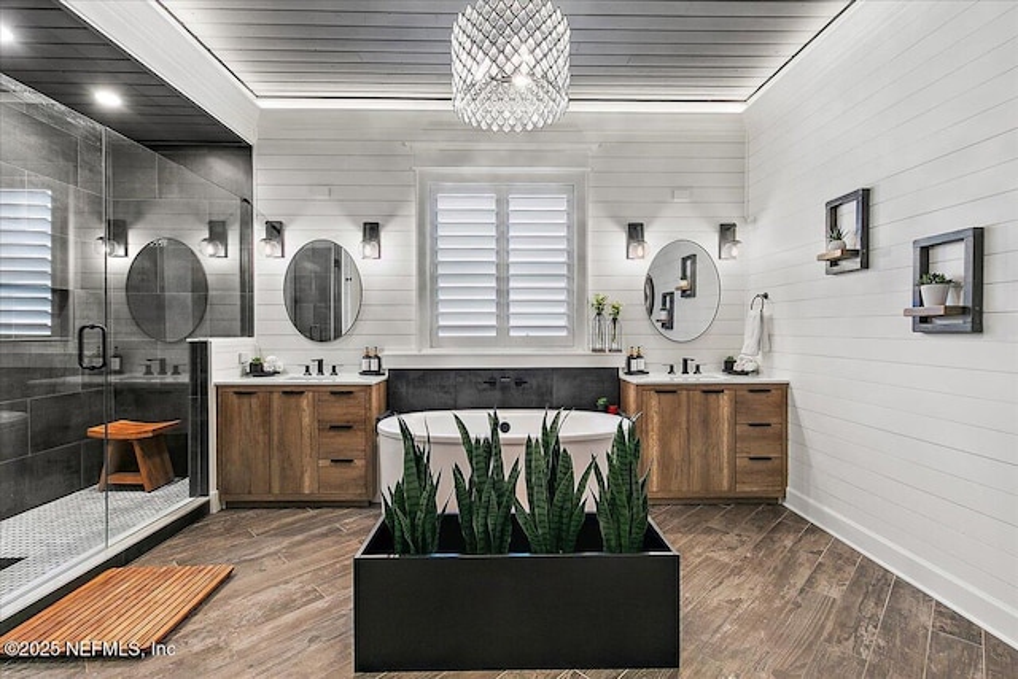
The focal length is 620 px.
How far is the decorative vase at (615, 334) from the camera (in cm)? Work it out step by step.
Opposite edges: (614, 317), (615, 352)
Physical span ≈ 27.0 cm
Span in pixels = √((615 - 614)² + (352 - 317)²) = 35 px
Distance = focal length × physical span / span in pixels = 620 × 27.0 / 35 = 478.3 cm
